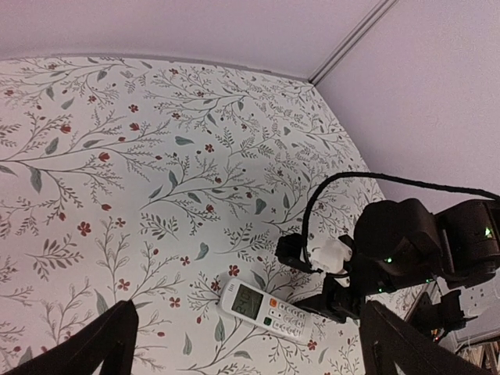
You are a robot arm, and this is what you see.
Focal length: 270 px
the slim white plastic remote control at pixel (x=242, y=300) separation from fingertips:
23 centimetres
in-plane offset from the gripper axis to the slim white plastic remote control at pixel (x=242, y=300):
left 1 centimetre, then down 17 centimetres
